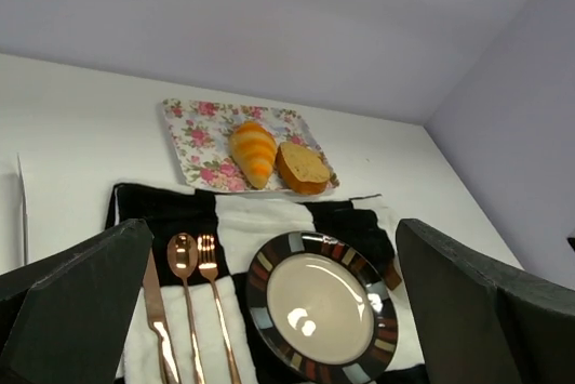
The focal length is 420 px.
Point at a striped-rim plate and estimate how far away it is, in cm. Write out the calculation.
Position in the image: (259, 283)
Edges: (261, 247), (384, 371)
Size in pixels = √((384 - 261)² + (371 - 247)²) = 175 px
True size ≈ 22.0 cm
Depth = focal length × true size / size in pixels = 420 × 22.0 / 175 = 52.8 cm
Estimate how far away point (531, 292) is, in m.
0.079
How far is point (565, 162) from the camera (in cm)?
82.9
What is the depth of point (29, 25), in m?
0.638
